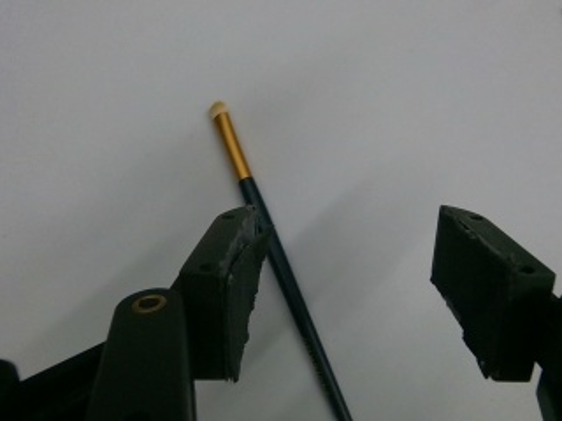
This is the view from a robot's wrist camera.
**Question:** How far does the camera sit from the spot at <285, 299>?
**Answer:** about 16 cm

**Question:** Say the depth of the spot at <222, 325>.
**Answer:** about 7 cm

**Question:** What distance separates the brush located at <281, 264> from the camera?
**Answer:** about 16 cm

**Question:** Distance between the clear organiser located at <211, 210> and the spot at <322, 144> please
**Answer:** no clear organiser in this image

